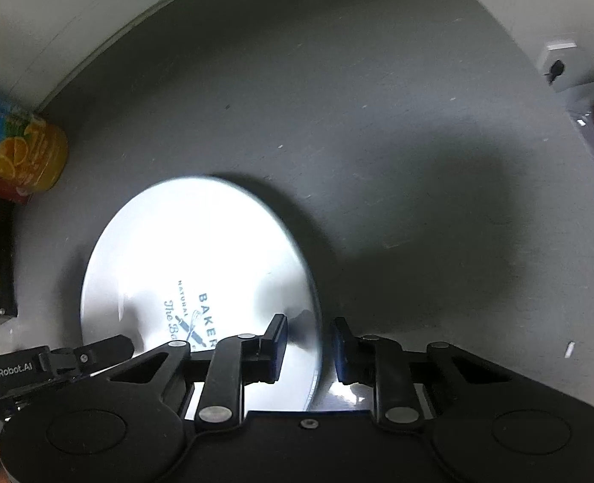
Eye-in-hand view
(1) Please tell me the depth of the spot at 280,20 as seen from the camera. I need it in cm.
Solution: It's roughly 17.0 centimeters from the lens.
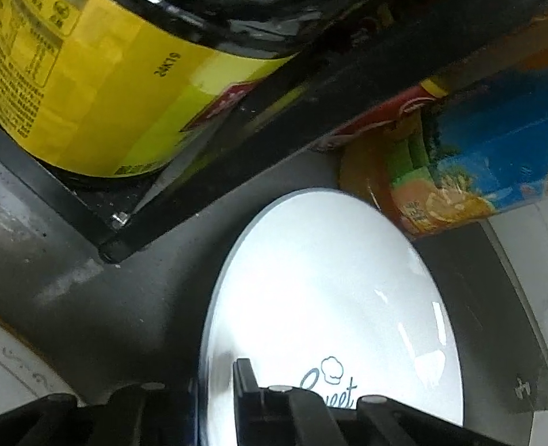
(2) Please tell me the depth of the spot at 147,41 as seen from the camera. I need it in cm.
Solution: It's roughly 8.7 centimeters from the lens.
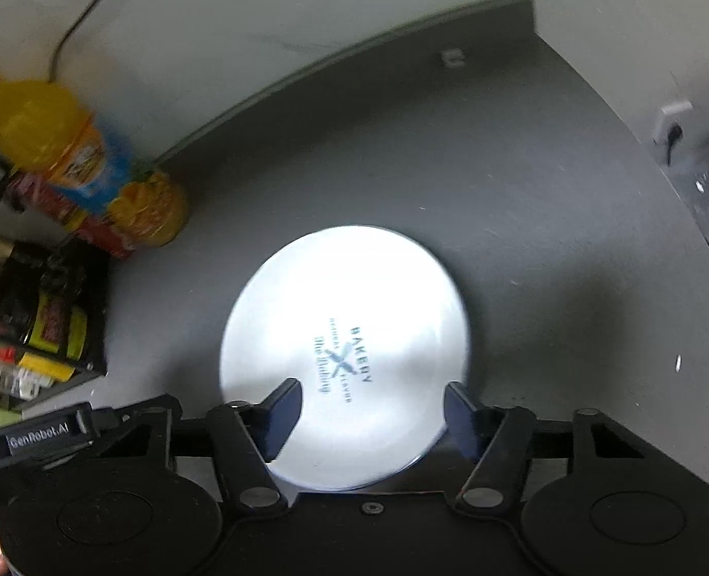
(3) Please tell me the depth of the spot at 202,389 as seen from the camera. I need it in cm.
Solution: It's roughly 27.6 centimeters from the lens.
